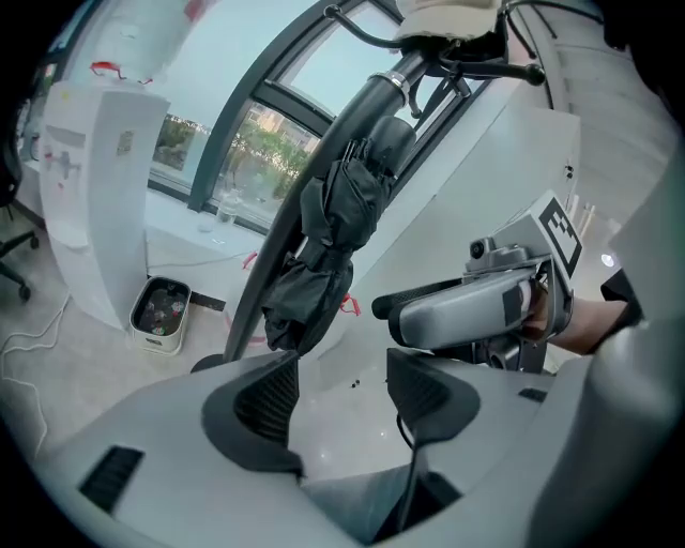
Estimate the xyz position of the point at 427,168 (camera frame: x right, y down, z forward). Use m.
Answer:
(0.452, -0.569, 0.722)

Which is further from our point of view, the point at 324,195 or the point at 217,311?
the point at 217,311

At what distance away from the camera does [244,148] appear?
57.5cm

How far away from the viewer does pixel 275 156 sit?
2.122 feet

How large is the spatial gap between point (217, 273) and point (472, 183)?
114.1 cm

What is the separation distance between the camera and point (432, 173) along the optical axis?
0.687 meters

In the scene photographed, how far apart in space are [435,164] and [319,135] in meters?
0.605

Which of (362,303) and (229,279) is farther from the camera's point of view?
(362,303)

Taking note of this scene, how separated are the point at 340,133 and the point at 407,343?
192mm

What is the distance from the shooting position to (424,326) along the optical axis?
0.214ft

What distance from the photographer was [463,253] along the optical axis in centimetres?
50.1

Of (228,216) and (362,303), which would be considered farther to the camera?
(362,303)

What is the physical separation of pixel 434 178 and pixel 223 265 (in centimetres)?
105.5

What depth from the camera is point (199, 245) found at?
497 millimetres

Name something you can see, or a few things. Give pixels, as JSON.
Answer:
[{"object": "folded black umbrella", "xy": [330, 231]}]

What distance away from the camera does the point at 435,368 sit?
5.7 centimetres

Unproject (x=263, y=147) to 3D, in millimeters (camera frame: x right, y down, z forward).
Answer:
(-377, -601, 601)

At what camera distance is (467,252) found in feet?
1.617
